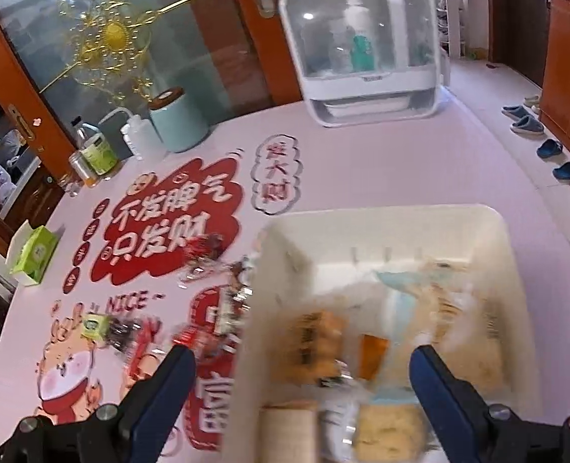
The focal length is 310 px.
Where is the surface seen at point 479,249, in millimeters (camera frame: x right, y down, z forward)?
(214, 16, 292)

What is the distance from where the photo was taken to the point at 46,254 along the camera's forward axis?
1.945 feet

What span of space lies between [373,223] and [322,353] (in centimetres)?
14.3

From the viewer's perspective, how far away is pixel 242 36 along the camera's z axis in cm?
60.3

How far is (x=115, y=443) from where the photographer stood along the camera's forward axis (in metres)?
0.058

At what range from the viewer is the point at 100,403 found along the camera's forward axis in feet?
1.078

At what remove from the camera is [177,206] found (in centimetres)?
54.8

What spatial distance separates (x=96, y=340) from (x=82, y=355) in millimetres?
40

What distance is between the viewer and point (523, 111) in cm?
152.9

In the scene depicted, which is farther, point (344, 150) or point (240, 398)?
point (344, 150)

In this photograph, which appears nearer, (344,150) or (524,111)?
(344,150)

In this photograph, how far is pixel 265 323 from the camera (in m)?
0.284

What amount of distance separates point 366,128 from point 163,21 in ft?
1.723

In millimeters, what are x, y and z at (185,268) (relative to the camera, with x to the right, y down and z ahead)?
(-148, 52, 442)

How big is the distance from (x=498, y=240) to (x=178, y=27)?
74.1 centimetres

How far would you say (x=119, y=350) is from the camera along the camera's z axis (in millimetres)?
376

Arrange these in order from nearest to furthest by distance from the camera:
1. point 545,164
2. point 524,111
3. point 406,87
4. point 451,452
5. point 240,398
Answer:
point 451,452 → point 240,398 → point 406,87 → point 545,164 → point 524,111

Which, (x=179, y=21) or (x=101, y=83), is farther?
(x=101, y=83)

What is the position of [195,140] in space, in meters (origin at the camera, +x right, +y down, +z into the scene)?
(-0.207, -0.213, 0.675)

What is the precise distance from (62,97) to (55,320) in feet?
2.005

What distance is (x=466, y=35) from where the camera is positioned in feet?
7.132

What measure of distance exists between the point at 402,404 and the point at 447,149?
416mm

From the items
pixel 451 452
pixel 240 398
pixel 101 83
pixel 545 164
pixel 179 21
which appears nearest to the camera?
pixel 451 452
